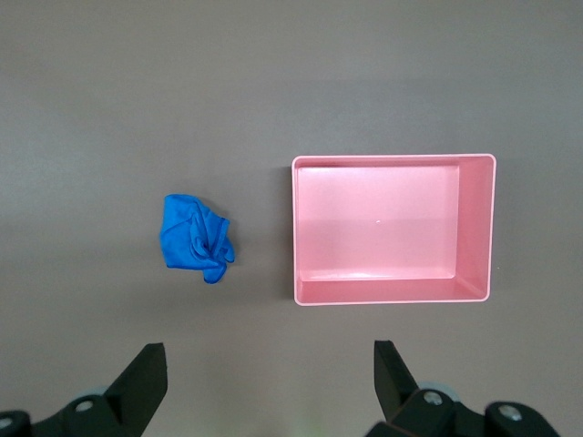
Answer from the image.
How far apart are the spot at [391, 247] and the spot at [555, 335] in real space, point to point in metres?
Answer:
That's roughly 0.371 meters.
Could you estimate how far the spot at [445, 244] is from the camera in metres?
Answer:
0.658 meters.
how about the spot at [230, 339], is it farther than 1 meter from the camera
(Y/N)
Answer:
N.
